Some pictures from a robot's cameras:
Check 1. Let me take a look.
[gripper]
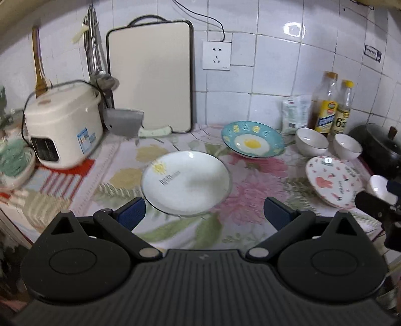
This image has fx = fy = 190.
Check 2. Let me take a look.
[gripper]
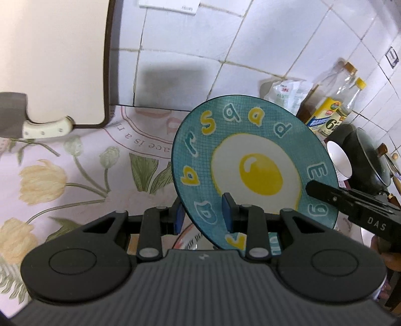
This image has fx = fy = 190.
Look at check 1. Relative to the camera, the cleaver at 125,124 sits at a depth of 59.8 centimeters.
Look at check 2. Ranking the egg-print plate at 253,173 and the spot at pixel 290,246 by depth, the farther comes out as the egg-print plate at 253,173.
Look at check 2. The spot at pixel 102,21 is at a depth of 17.2 centimeters.
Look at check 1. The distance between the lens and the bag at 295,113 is 58.4 centimeters.
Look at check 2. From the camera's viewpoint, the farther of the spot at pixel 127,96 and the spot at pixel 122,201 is the spot at pixel 127,96.
